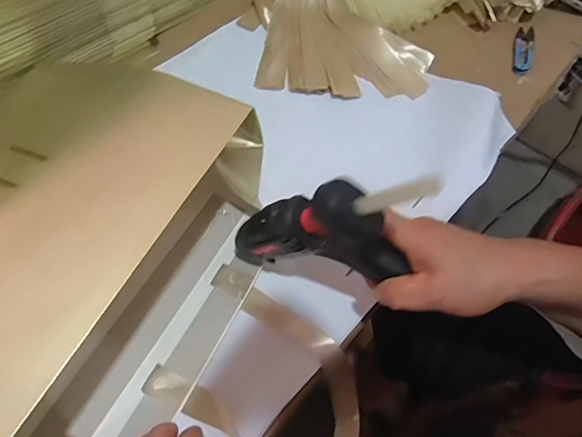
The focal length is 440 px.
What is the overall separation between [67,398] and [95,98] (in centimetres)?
36.9

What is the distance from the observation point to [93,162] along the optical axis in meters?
0.583

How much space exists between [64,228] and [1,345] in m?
0.150

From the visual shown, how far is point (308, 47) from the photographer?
0.576m

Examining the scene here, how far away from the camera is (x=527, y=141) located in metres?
1.405

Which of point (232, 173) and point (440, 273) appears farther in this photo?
point (232, 173)

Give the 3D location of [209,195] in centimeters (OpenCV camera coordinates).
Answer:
(-8.8, -2.5, 47.3)

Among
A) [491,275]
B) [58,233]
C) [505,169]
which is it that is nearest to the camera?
[491,275]

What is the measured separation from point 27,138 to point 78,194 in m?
0.088

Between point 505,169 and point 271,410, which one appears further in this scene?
point 505,169

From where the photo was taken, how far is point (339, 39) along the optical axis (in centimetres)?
59.0

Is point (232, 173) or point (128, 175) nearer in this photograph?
point (232, 173)

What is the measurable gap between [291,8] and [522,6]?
0.335m

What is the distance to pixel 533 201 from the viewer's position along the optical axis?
4.547 ft

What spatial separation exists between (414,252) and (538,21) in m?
0.513

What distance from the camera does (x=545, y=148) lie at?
1372mm

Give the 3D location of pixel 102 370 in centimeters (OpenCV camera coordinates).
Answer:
(-17.0, 13.7, 40.0)

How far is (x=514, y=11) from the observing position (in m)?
0.632

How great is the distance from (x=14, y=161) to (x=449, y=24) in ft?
2.084

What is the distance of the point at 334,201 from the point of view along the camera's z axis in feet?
0.938

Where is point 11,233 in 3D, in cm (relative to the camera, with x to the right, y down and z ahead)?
(-33.8, 1.8, 53.6)

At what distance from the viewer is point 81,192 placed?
1.897 feet

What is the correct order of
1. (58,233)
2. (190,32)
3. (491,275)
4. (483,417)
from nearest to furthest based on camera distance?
(491,275) → (483,417) → (58,233) → (190,32)
